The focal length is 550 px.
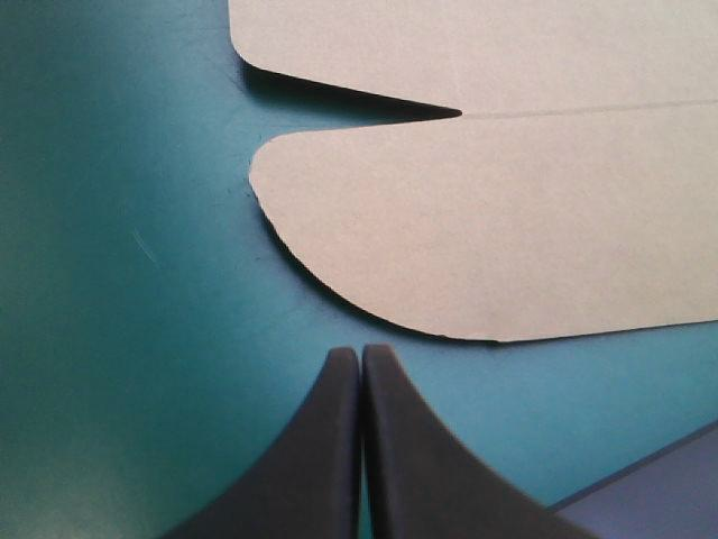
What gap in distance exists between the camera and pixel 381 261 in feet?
0.751

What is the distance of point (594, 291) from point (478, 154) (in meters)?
0.076

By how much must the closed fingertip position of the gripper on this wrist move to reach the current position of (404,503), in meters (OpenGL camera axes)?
(0.004, 0.001, 0.056)

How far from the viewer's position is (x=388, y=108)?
256mm

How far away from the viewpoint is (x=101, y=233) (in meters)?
0.226

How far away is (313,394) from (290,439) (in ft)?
0.045

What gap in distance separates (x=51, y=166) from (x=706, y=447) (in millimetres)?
281

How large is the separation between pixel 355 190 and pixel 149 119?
0.096 metres

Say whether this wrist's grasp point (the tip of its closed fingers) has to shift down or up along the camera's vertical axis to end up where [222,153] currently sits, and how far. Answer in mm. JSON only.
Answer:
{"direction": "up", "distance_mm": 70}

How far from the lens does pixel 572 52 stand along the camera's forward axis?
27.2cm

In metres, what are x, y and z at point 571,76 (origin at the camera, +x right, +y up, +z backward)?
(0.104, 0.079, -0.267)

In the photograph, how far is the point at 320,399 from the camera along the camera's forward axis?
0.304 feet

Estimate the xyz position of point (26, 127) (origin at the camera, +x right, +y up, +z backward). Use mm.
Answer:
(-140, 49, -240)

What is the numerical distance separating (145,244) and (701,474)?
22.9 centimetres

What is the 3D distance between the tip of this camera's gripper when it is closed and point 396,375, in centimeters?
2.2

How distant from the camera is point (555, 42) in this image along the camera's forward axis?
0.274 m

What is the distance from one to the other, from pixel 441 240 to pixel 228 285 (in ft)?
0.294

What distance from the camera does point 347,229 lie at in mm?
233

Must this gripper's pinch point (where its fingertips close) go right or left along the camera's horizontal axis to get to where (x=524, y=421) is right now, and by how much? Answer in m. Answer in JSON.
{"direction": "right", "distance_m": 0.062}

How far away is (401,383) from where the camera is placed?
9.8 cm

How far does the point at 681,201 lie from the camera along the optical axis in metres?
0.248

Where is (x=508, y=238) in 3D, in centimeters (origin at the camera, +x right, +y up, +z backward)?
(6.6, 0.1, -23.6)
